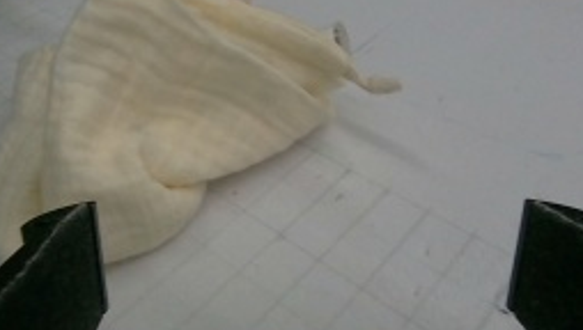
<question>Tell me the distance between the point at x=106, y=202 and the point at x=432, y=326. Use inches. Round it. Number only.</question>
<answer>5</answer>
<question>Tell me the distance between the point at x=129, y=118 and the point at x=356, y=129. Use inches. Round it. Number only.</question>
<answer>4</answer>
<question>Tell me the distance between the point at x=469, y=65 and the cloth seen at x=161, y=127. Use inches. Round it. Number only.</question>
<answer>7</answer>
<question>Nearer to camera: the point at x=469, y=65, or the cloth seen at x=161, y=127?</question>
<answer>cloth seen at x=161, y=127</answer>
